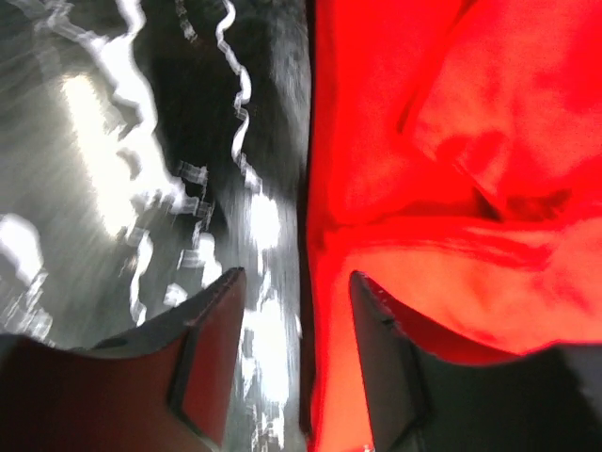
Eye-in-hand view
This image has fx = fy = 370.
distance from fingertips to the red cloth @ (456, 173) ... 8.2 cm
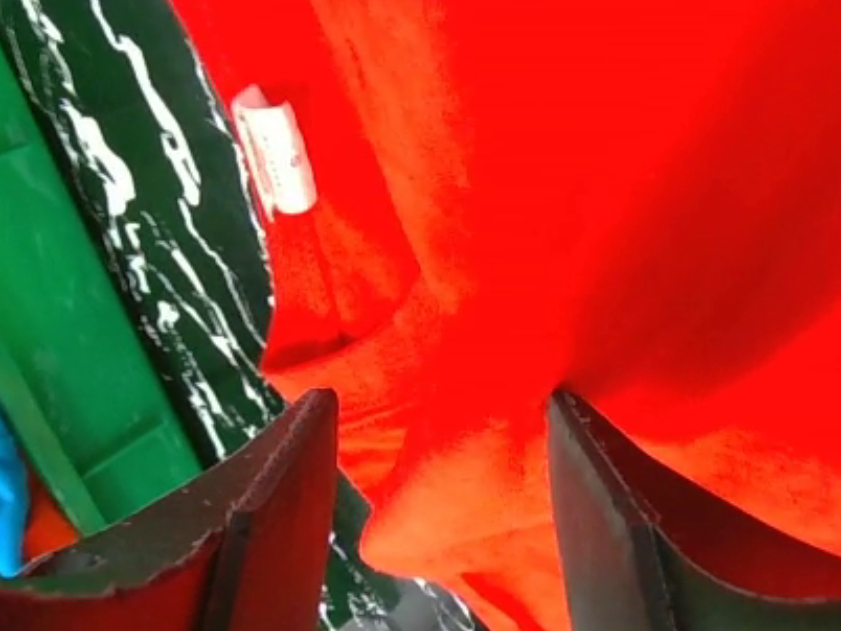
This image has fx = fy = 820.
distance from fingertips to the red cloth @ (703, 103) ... 6.9 cm
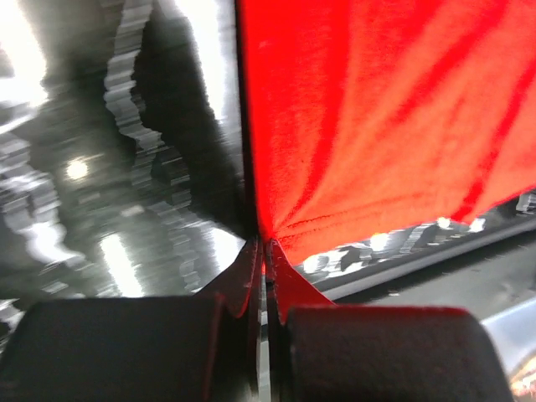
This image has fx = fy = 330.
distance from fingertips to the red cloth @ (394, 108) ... 8.1 cm
